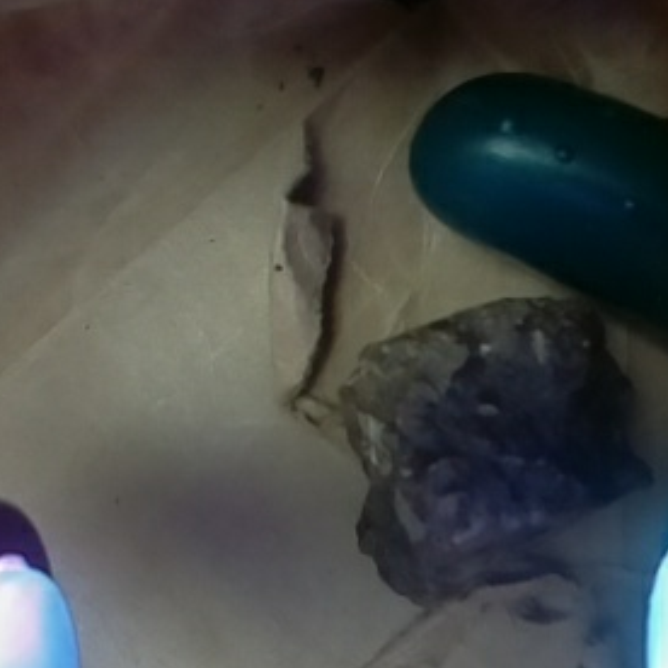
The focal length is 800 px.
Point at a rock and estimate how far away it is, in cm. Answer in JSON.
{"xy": [485, 417], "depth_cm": 8.5}
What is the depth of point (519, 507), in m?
0.08
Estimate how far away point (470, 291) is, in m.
0.11
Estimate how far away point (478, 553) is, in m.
0.08
